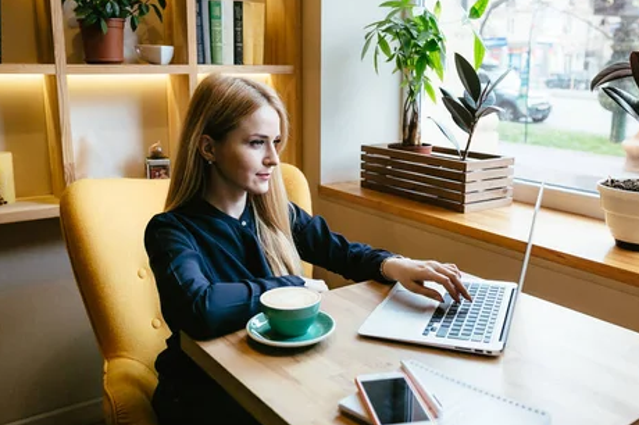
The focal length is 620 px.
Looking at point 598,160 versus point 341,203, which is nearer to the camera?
point 598,160

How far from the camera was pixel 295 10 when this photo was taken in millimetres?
2249

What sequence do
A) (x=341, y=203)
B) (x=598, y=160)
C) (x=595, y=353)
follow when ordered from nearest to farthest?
(x=595, y=353) → (x=598, y=160) → (x=341, y=203)

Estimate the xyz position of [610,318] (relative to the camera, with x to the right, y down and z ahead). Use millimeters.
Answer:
(665, 243, 1417)

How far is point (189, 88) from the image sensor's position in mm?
2033

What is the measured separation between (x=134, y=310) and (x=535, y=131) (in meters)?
1.39

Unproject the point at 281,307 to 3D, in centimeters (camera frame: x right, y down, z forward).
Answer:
(-6, 15, 96)

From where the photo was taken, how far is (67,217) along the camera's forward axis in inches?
53.2

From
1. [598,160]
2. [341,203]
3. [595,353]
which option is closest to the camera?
[595,353]

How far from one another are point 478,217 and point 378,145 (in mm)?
533

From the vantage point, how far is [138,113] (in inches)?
84.2

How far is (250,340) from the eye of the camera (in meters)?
1.01

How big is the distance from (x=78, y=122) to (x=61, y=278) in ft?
1.70

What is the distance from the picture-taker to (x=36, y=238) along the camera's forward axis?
2.02 meters

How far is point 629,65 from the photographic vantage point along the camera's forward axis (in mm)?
1423

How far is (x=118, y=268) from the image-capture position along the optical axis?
1344 millimetres

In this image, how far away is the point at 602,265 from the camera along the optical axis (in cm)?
139

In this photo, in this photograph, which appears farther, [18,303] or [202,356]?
[18,303]

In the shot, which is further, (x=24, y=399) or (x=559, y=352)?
(x=24, y=399)

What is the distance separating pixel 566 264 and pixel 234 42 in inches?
52.1

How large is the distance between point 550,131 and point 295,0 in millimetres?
1012

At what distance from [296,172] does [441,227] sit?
0.46 m

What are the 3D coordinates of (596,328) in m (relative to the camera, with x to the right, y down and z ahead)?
(0.47, 0.20, 1.05)
